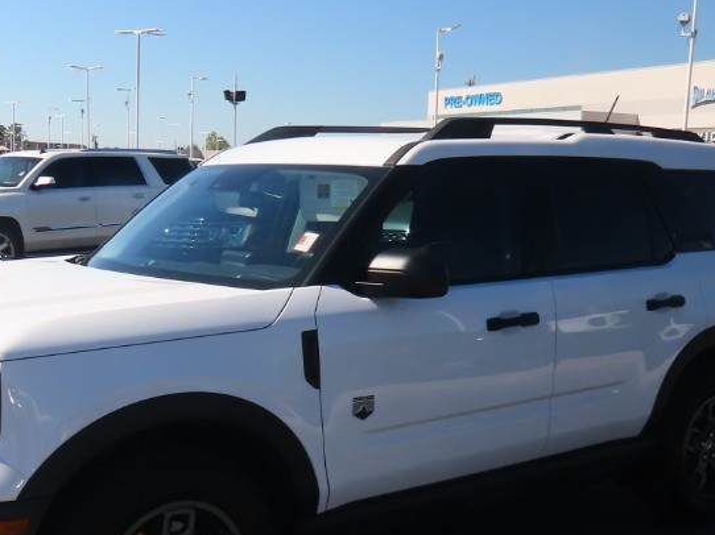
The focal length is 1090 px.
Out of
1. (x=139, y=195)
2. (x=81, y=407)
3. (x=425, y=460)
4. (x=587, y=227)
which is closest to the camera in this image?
(x=81, y=407)

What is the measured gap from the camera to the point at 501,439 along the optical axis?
4.41 meters

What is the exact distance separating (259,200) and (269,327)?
3.24ft

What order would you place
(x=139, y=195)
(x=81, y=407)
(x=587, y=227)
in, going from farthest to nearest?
(x=139, y=195) > (x=587, y=227) > (x=81, y=407)

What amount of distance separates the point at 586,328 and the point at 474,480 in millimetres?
873

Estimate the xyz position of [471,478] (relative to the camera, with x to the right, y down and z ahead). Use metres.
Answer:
(0.46, 0.86, 4.34)

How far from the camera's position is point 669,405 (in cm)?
521

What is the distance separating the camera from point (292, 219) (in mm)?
4330

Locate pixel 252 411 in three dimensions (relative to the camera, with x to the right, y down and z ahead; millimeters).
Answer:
(-351, 486, 3606)

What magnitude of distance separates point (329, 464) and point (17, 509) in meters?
1.13

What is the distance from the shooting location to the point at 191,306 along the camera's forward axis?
3.63m

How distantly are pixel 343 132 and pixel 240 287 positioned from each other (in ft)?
4.16

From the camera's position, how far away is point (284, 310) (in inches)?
149

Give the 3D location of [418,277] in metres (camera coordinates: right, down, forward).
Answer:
(0.21, 0.04, 3.81)

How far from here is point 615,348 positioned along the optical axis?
191 inches

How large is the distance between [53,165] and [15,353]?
1331cm

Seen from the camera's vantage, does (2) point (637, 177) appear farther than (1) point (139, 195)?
No

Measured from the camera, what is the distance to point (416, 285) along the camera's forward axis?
3.81 m

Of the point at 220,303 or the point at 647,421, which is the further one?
the point at 647,421

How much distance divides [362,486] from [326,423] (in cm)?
32

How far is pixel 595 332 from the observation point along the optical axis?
4752mm

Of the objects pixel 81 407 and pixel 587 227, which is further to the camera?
pixel 587 227

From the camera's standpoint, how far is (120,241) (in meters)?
4.86
